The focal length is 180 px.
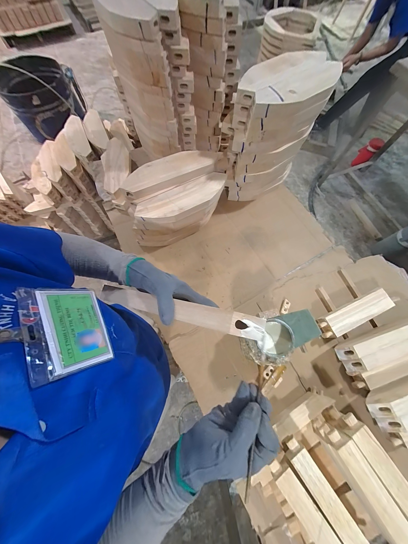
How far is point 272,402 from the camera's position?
534 mm

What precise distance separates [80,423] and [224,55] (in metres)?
0.94

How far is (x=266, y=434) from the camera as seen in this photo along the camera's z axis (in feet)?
0.72

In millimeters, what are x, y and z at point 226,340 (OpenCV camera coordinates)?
(70, 216, 580)

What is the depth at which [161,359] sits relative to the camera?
409 mm

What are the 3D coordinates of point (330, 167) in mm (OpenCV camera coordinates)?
(1274, -1055, 1863)

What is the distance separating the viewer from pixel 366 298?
59.5 centimetres

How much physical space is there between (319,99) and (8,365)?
0.85 metres

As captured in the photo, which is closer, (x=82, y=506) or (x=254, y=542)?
(x=82, y=506)

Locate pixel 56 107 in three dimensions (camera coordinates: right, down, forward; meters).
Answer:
(-1.440, -1.612, 1.806)

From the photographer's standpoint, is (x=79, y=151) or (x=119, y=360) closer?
(x=119, y=360)

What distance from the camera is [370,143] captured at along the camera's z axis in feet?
5.89

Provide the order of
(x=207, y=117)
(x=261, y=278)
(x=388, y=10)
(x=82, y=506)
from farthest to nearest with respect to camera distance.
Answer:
(x=388, y=10)
(x=207, y=117)
(x=261, y=278)
(x=82, y=506)

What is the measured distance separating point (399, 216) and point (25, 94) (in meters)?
3.78

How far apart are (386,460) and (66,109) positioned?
309.1 centimetres

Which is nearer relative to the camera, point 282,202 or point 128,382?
point 128,382

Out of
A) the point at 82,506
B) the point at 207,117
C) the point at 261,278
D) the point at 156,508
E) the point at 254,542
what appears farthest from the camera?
the point at 254,542

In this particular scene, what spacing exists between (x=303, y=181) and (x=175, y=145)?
164.0 centimetres

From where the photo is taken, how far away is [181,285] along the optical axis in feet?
1.07

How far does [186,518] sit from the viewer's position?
98.3 centimetres

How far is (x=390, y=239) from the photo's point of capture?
1487 mm

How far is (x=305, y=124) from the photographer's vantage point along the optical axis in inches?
23.13

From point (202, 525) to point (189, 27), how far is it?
2.16 metres
